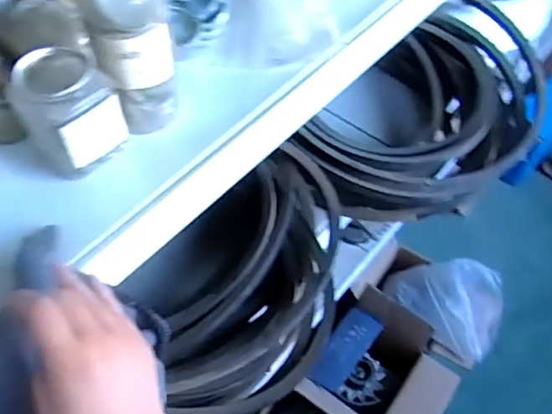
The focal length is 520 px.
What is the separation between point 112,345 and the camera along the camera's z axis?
1.119ft

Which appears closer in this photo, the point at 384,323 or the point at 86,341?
the point at 86,341

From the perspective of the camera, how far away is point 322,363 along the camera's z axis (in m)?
1.26

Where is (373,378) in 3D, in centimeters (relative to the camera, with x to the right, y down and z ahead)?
(23.4, 41.4, 126.5)

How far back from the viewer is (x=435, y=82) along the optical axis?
898 mm

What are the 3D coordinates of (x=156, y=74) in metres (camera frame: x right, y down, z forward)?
(-0.096, -0.106, 0.418)

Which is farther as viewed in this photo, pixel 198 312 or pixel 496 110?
pixel 496 110

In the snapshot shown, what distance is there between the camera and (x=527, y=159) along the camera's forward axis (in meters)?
1.63

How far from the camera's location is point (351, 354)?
49.36 inches

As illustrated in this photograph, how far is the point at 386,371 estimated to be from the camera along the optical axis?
1.27 metres

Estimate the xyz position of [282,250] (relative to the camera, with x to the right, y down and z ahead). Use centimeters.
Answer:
(0.8, 5.6, 67.9)

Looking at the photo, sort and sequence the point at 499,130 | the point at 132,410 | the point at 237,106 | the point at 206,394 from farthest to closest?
the point at 499,130 → the point at 206,394 → the point at 237,106 → the point at 132,410

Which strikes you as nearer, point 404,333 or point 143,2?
point 143,2

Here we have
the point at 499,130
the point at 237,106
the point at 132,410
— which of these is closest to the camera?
the point at 132,410

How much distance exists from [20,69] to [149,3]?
0.11m

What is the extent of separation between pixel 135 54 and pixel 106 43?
0.02 m

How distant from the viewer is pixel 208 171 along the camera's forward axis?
47.8cm

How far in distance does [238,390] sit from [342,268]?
60.8 centimetres

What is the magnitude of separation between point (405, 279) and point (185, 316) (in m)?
0.87

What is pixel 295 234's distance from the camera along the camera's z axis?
0.69 metres

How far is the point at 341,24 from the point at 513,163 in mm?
1262

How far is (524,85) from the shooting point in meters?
0.86

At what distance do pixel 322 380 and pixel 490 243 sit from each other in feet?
2.45
